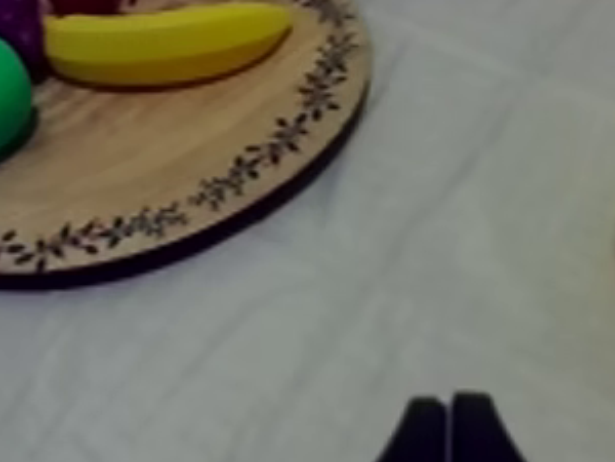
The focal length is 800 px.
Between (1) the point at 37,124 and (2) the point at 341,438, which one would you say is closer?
(2) the point at 341,438

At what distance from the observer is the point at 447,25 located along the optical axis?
45.8 centimetres

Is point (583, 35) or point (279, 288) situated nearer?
point (279, 288)

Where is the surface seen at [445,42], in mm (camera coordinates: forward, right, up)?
(446, 78, 109)

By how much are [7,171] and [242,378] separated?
0.540 ft

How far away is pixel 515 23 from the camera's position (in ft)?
1.52

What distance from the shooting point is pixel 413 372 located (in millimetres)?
299

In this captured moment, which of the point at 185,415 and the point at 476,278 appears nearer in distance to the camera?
the point at 185,415

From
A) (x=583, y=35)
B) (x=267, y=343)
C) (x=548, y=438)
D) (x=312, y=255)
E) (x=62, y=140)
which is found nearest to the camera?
(x=548, y=438)

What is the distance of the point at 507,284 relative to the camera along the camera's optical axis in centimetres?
32.9

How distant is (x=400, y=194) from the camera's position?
362mm

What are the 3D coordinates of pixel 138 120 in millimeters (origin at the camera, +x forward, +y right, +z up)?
(394, -86, 55)

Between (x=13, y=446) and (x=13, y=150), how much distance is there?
0.527ft

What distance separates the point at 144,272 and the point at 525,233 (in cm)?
16.8

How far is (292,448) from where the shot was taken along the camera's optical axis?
27.8 centimetres

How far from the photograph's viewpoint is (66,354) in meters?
0.30

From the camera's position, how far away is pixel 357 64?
406mm

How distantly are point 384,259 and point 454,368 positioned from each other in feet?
0.20

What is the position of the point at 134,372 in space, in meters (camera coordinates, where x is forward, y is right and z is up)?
(0.299, -0.068, -0.053)

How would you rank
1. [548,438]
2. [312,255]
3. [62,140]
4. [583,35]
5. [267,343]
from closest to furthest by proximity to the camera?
[548,438], [267,343], [312,255], [62,140], [583,35]

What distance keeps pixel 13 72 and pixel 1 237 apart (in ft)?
0.27

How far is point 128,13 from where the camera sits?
0.46 m

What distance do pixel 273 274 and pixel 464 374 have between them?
0.09 metres
